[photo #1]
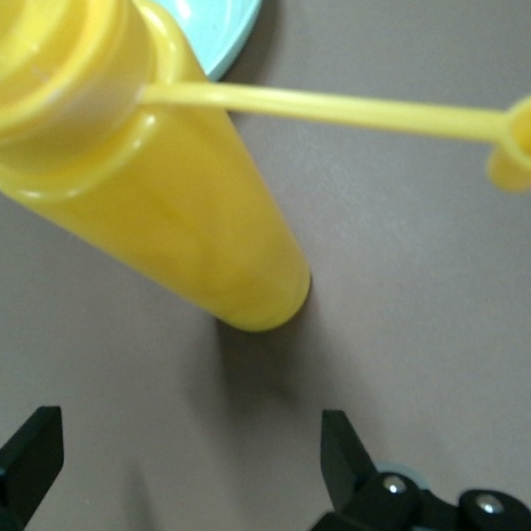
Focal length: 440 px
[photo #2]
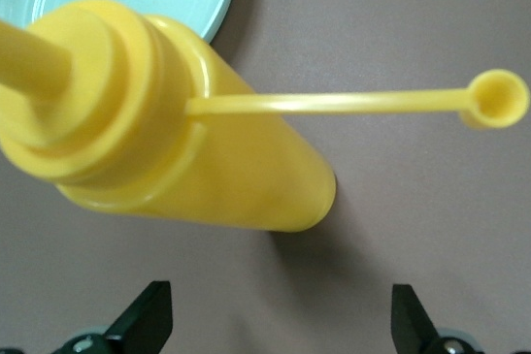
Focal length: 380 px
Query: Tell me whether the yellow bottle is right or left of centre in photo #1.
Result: left
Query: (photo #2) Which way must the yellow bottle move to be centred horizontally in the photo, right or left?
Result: right
